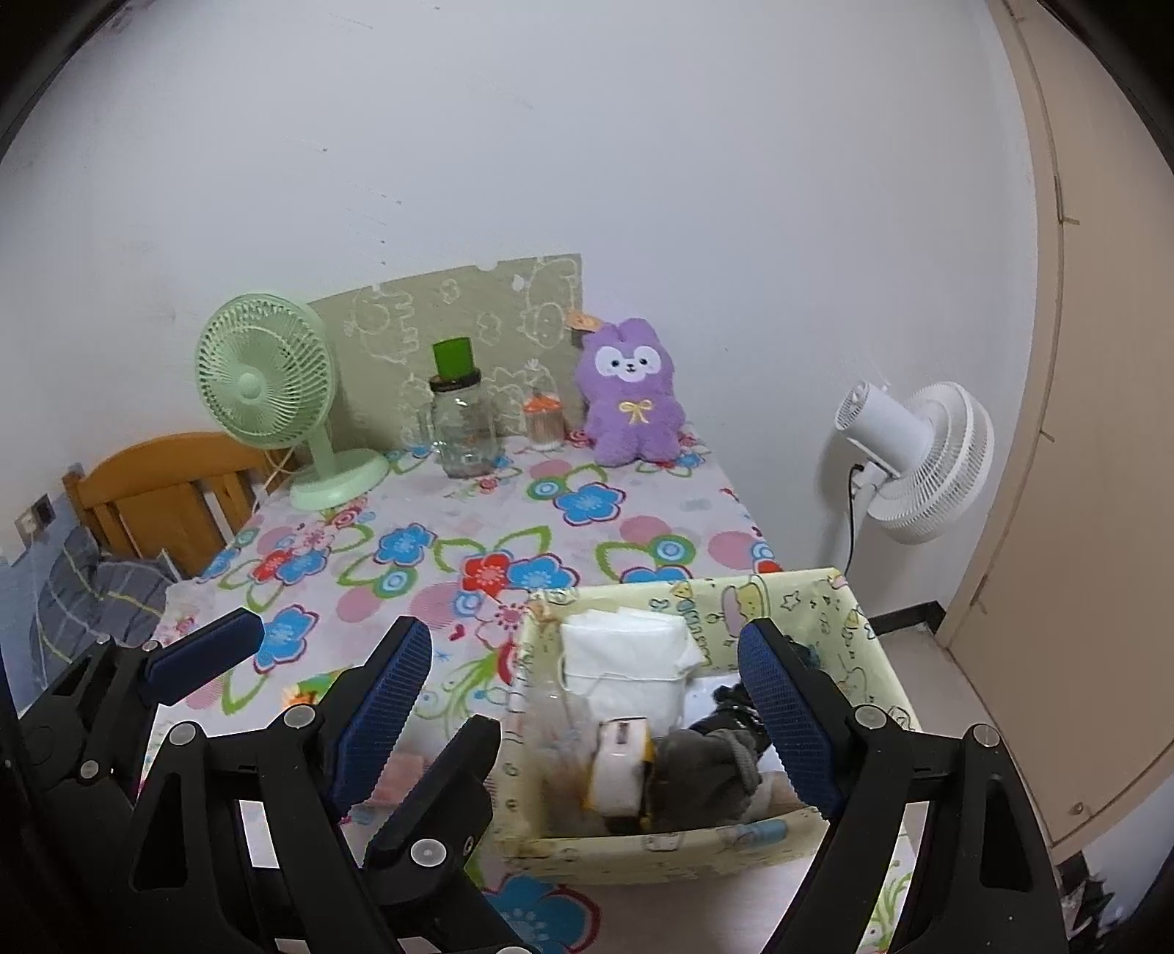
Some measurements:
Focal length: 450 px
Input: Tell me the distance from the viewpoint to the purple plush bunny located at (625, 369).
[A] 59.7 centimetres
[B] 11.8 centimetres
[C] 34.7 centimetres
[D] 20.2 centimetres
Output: A
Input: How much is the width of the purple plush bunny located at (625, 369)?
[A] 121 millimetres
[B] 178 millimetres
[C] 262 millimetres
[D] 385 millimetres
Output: A
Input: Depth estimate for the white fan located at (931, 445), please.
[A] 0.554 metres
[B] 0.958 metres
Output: A
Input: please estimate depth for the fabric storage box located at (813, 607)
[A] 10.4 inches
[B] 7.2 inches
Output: A
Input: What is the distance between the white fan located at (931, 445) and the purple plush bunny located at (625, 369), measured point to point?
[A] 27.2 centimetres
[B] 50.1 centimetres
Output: B
